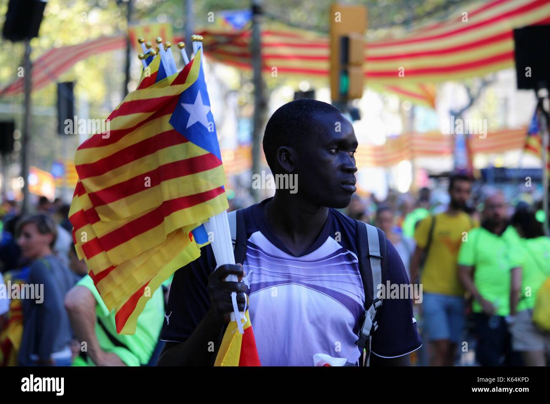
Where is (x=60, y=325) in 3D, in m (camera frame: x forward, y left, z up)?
(5.52, 1.54, -0.89)

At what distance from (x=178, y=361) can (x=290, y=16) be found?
27.6 meters

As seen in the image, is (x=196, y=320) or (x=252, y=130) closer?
(x=196, y=320)

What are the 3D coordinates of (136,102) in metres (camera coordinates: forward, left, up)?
(2.91, 0.52, 0.37)

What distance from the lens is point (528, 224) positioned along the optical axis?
7.37 m

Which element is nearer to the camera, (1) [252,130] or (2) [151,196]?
(2) [151,196]

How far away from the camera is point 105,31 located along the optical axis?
32406 millimetres

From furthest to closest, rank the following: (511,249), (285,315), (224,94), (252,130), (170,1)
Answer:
(224,94), (170,1), (252,130), (511,249), (285,315)

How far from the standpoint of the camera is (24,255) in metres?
6.31

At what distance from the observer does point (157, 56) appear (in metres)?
2.83

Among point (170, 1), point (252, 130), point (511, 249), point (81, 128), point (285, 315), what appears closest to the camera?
point (285, 315)

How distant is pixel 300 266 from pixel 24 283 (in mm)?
3976

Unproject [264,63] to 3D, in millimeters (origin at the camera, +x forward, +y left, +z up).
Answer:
(15797, 221, 2850)

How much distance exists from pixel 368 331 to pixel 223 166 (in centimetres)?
83

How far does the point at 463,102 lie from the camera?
2899 inches

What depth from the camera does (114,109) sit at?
121 inches

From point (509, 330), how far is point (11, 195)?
3135 cm

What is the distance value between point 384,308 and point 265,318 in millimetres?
448

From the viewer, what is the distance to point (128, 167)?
118 inches

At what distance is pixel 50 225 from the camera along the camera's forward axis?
244 inches

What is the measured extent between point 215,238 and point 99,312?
207cm

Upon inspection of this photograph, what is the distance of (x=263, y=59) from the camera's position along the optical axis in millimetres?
15711

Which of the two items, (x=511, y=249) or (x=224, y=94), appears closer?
(x=511, y=249)
